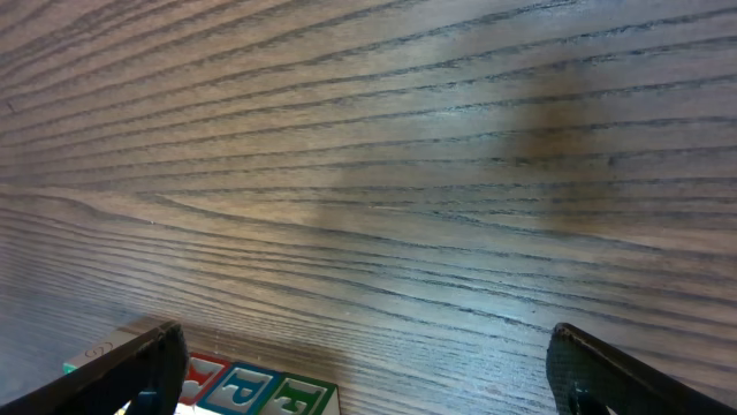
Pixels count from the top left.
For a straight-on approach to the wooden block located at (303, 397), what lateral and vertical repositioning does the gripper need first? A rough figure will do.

Left: 0.03 metres, down: 0.08 metres.

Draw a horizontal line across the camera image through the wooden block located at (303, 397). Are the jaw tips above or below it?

Above.

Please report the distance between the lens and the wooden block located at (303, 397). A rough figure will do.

0.17 metres.

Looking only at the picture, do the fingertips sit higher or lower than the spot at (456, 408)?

Higher.

